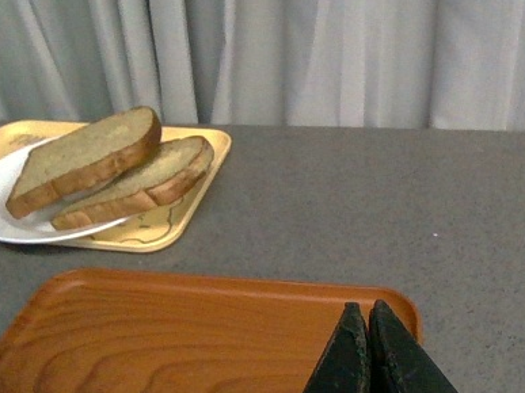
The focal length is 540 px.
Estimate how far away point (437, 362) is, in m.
0.382
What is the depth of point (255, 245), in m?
0.496
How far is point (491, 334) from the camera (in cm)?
40.3
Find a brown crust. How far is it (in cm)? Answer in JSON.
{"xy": [134, 155], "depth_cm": 48.4}
